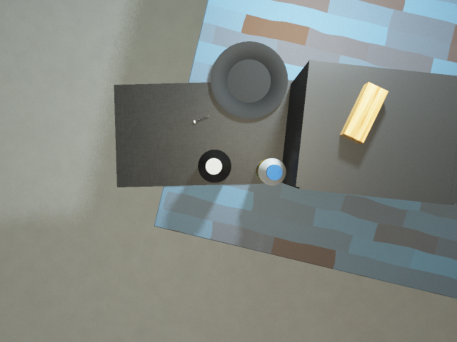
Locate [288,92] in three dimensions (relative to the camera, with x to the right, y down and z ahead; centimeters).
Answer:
(13.2, -17.3, 103.1)

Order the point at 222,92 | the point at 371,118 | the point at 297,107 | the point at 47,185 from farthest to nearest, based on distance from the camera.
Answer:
the point at 47,185 → the point at 222,92 → the point at 297,107 → the point at 371,118

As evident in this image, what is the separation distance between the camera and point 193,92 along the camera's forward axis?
1.03 m

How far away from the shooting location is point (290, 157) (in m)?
0.91

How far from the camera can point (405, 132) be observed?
79.3 centimetres

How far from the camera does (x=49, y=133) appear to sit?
1.97 meters

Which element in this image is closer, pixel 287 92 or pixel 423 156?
pixel 423 156

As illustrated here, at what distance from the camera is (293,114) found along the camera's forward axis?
3.060 ft

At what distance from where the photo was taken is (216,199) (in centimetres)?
103.7

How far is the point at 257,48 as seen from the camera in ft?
3.34

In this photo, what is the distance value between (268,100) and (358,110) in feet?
0.96

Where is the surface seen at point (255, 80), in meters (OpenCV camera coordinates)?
(0.059, -0.199, 1.026)

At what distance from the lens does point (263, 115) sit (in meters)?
1.02

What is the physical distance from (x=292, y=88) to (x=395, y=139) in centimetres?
27.5

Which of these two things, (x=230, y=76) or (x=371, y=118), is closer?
(x=371, y=118)

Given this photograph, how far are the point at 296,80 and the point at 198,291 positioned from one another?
1278mm

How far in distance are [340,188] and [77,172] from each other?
1437 millimetres
